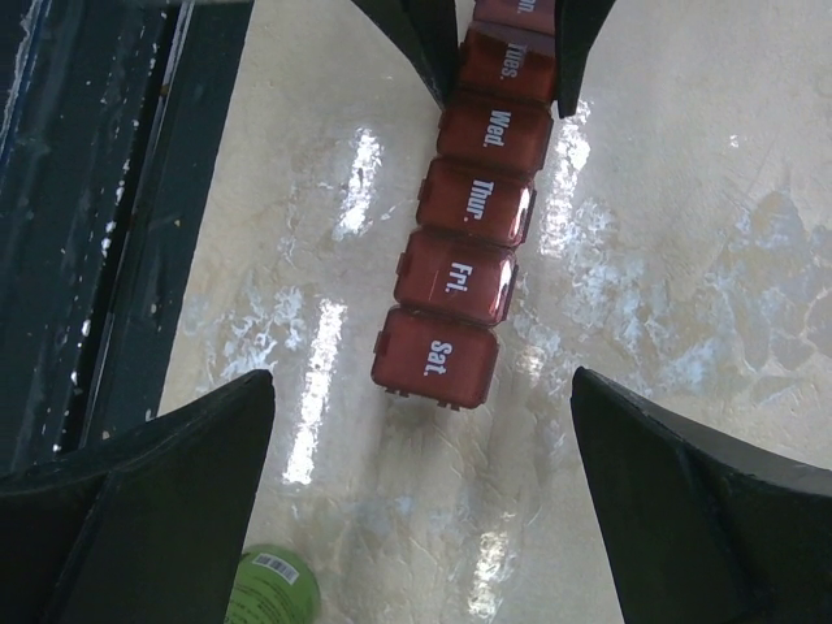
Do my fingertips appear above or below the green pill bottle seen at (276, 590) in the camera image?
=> above
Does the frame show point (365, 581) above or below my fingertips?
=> below
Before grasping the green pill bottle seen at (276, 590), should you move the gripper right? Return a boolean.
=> false
